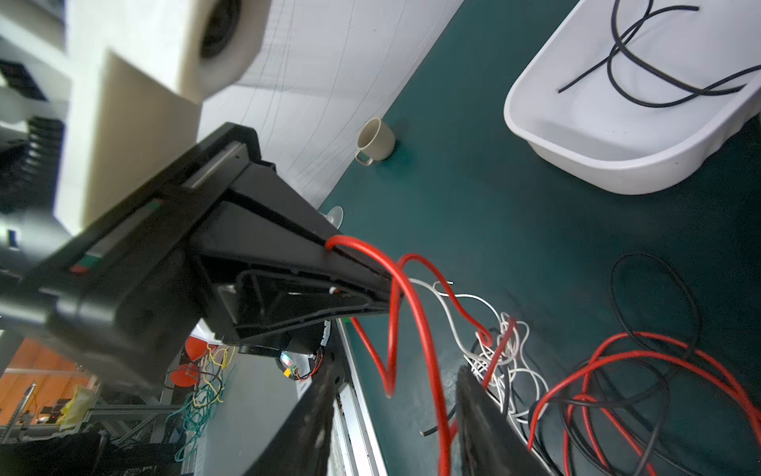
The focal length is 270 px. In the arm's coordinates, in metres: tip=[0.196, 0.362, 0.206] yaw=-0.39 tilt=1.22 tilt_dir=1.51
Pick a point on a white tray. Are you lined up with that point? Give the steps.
White tray: at (630, 147)
Spot straight below the gripper: (541, 409)
Offset right in the image ≈ 0.135 m
Offset up in the image ≈ 0.183 m
Image right, in the arm's axes = (cos(yaw), sin(yaw)) = (cos(-0.39), sin(-0.39)) = (0.925, -0.380)
Image up, in the arm's axes = (-sin(yaw), cos(yaw)) = (0.380, 0.925)
Move = offset right × image right + offset up × image up = 0.135 × (0.925, -0.380) + 0.183 × (0.380, 0.925) = (0.194, 0.118) m
Goal = tip + move = (0.196, 0.362) + (0.194, 0.118) = (0.390, 0.480) m
Length of the move = √(0.194² + 0.118²) = 0.227 m
Lined up (within 0.02 m)? 0.227 ≥ 0.02, so no
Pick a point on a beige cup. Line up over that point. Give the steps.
Beige cup: at (376, 141)
Spot straight below the gripper: (541, 409)
Offset right in the image ≈ -0.145 m
Offset up in the image ≈ 0.388 m
Image right, in the arm's axes = (cos(yaw), sin(yaw)) = (cos(-0.39), sin(-0.39)) = (0.925, -0.380)
Image up, in the arm's axes = (-sin(yaw), cos(yaw)) = (0.380, 0.925)
Move = offset right × image right + offset up × image up = -0.145 × (0.925, -0.380) + 0.388 × (0.380, 0.925) = (0.013, 0.414) m
Goal = tip + move = (0.196, 0.362) + (0.013, 0.414) = (0.209, 0.776) m
Length of the move = √(0.013² + 0.414²) = 0.414 m
Lined up already (within 0.02 m)? 0.414 ≥ 0.02, so no
